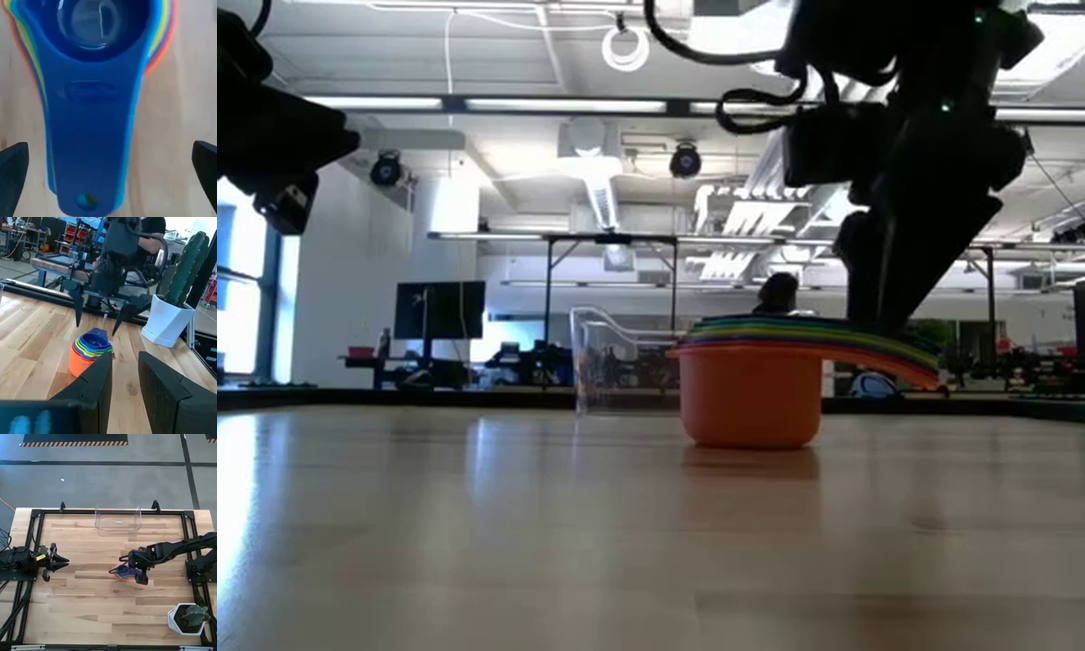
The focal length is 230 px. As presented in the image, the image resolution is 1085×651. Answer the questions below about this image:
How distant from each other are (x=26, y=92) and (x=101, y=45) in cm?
9.0

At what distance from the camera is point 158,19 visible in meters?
0.102

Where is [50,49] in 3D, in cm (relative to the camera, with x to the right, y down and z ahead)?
(-2.5, -2.6, 9.9)

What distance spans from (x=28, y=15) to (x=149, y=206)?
154 millimetres

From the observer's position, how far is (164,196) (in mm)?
176

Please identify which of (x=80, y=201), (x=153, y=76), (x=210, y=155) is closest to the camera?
(x=210, y=155)

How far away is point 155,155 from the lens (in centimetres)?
17.5

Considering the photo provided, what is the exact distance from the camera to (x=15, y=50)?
16.9 cm

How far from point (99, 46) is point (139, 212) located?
132mm

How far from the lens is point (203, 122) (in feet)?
0.576

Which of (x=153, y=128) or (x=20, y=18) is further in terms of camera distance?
(x=153, y=128)

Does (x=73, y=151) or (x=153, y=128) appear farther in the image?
(x=153, y=128)

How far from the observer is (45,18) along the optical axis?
0.101 meters

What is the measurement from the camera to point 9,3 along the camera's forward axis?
4.01 inches

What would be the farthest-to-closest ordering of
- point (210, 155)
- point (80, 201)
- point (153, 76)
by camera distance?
point (153, 76)
point (80, 201)
point (210, 155)

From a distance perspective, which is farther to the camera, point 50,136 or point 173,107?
point 173,107

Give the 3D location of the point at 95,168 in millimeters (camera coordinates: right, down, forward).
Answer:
(-6, 29, 109)

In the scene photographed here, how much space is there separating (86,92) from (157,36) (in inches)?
1.61

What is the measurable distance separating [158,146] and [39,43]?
4.59 inches

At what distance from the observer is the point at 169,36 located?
17.3cm

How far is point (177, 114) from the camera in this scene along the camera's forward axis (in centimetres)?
17.5

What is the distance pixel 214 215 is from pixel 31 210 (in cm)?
13.9

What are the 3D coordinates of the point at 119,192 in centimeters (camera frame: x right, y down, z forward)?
(0.5, 4.2, 11.5)
